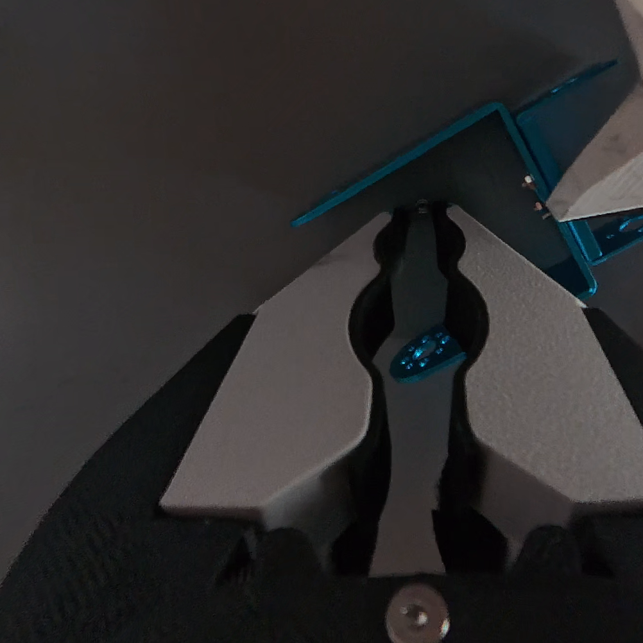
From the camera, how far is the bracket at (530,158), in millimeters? about 120mm
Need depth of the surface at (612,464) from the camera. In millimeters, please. about 65mm
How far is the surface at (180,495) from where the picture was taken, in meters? about 0.074m
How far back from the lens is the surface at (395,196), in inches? about 5.8in
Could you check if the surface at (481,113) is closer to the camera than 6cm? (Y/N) N
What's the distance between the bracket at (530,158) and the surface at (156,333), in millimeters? about 131mm
